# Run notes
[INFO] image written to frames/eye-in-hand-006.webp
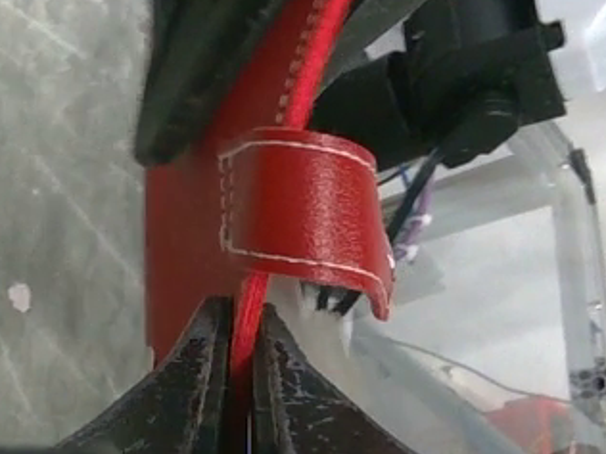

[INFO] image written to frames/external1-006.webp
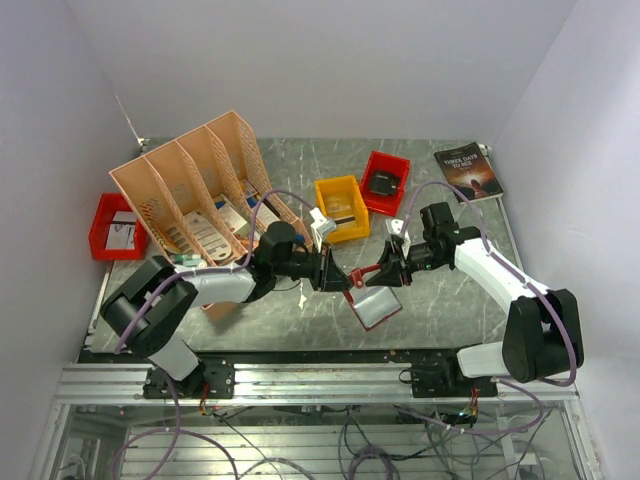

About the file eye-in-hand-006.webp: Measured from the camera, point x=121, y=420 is 8.4 centimetres away.
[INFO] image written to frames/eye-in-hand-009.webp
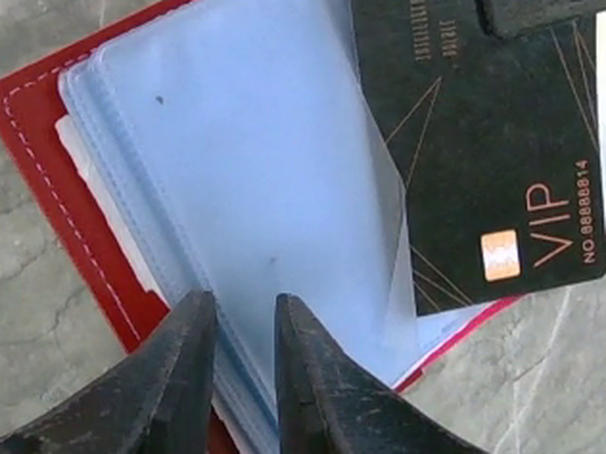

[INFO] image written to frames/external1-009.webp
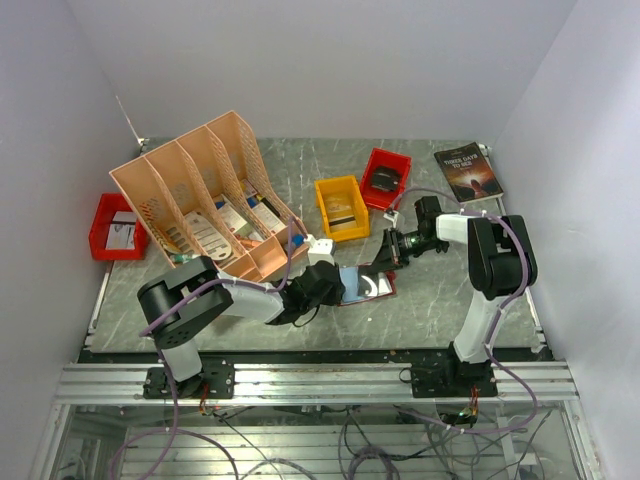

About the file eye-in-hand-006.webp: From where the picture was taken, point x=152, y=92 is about 15.7 centimetres away.
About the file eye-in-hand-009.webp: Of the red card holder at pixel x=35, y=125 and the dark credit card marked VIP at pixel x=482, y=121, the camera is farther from the dark credit card marked VIP.
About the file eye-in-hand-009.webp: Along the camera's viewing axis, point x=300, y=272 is 16.0 centimetres out.
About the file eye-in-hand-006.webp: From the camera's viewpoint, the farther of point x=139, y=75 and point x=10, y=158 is point x=139, y=75.
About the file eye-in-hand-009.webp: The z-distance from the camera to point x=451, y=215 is 17.4 centimetres.
